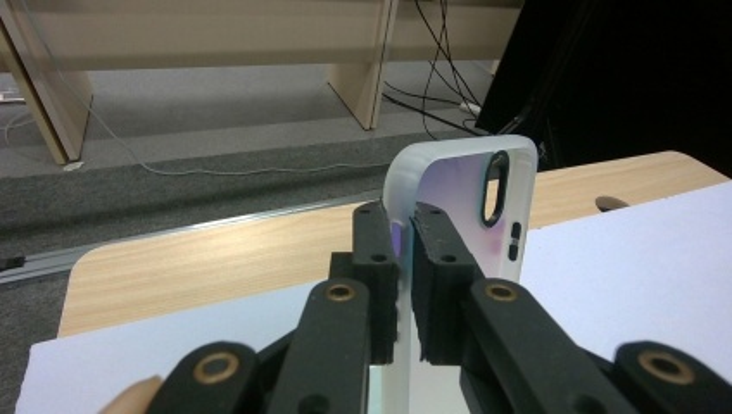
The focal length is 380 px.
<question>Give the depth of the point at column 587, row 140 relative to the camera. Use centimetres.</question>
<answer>It's about 125.6 centimetres away.</answer>
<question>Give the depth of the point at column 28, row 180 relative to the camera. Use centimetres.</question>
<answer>It's about 119.3 centimetres away.</answer>
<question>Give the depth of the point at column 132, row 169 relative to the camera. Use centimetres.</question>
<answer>It's about 129.2 centimetres away.</answer>
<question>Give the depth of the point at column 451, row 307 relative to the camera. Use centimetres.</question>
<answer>It's about 7.9 centimetres away.</answer>
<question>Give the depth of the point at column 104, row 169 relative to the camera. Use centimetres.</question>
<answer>It's about 127.3 centimetres away.</answer>
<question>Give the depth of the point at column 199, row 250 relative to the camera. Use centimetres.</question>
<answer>It's about 31.9 centimetres away.</answer>
